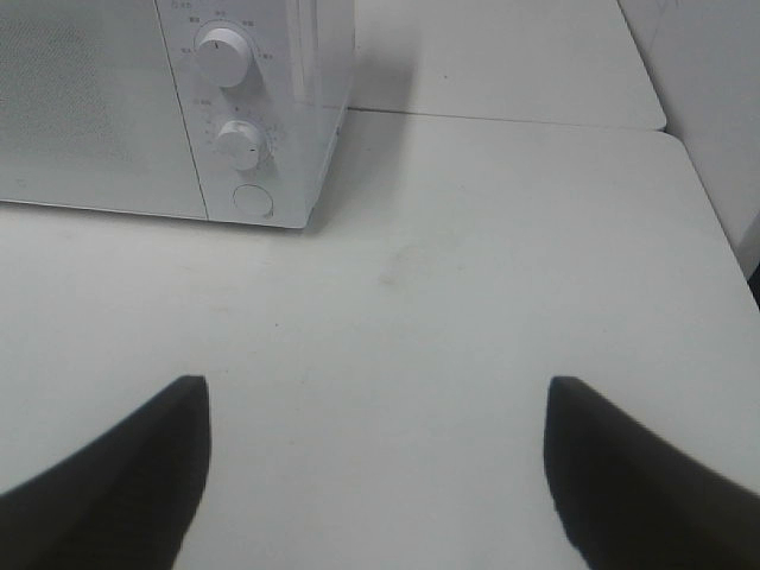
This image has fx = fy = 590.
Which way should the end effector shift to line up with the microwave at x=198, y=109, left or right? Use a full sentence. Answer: The lateral correction needed for the microwave at x=198, y=109 is to the left.
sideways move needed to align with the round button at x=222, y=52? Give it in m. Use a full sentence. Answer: Measured sideways from the fingers, the position of the round button at x=222, y=52 is 0.102 m to the left.
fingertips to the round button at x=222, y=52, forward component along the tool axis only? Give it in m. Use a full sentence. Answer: The remaining forward travel before the fingers are even with the round button at x=222, y=52 is 0.340 m.
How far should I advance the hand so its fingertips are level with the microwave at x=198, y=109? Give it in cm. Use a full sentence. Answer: The forward offset of the microwave at x=198, y=109 from the gripper's fingertips along the approach axis is 37.9 cm.
